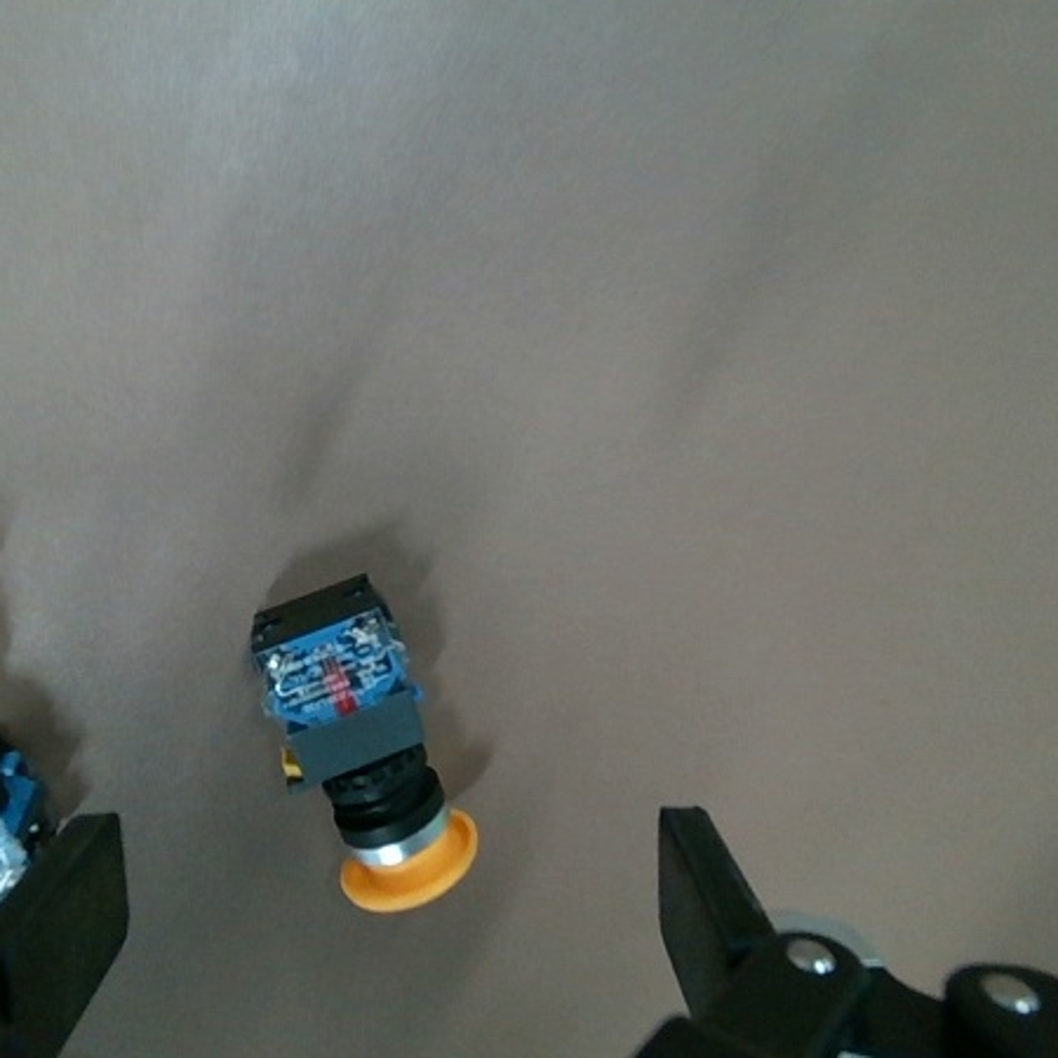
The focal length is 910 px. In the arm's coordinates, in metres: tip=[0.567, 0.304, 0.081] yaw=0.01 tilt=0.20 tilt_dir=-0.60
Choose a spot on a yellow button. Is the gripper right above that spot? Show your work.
Yellow button: at (358, 739)
Spot straight below the gripper: (365, 688)
Offset right in the picture ≈ -0.002 m
Offset up in the picture ≈ -0.013 m
Picture right, in the arm's axes = (cos(yaw), sin(yaw)) = (cos(0.01), sin(0.01)) = (1.000, 0.010)
Picture up, in the arm's axes = (-sin(yaw), cos(yaw)) = (-0.010, 1.000)
Move = offset right × picture right + offset up × picture up = -0.002 × (1.000, 0.010) + (-0.013) × (-0.010, 1.000) = (-0.002, -0.013) m
Goal = tip + move = (0.567, 0.304) + (-0.002, -0.013) = (0.565, 0.291) m
Distance to move = √((-0.002)² + (-0.013)²) = 0.013 m
Lined up (within 0.02 m)? 0.013 < 0.02, so yes
